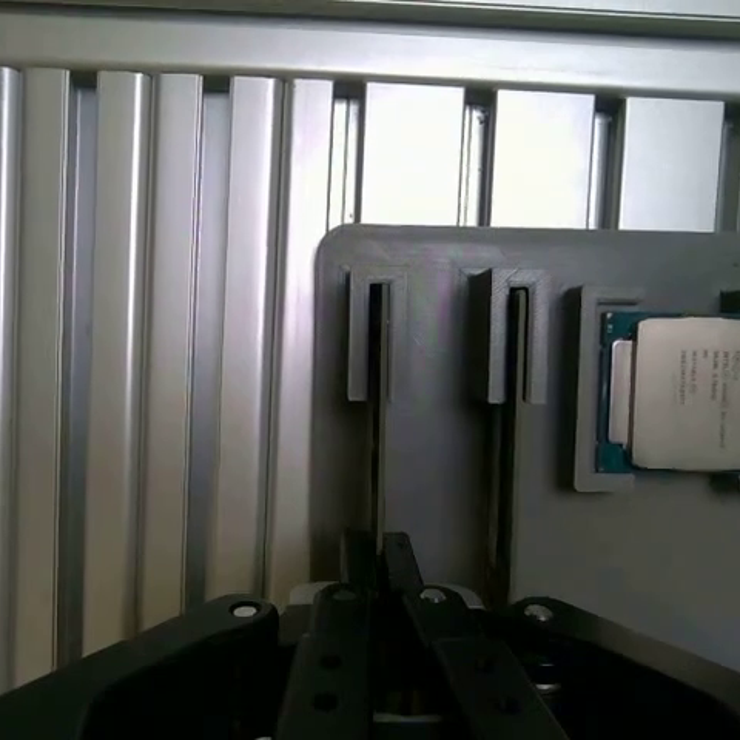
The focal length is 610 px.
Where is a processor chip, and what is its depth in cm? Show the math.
Location: (702, 369)
Edge pixels: (698, 469), (703, 318)
Size in the image = sqrt((703 - 698)**2 + (469 - 318)**2) = 151 px
Physical size ~ 4.2 cm
Depth = focal length * physical size / size in the image = 610 * 4.2 / 151 = 17.0 cm
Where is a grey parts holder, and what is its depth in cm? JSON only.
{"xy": [677, 555], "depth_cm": 18.0}
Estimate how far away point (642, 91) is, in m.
0.18
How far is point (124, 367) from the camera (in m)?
0.19
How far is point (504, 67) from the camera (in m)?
0.18
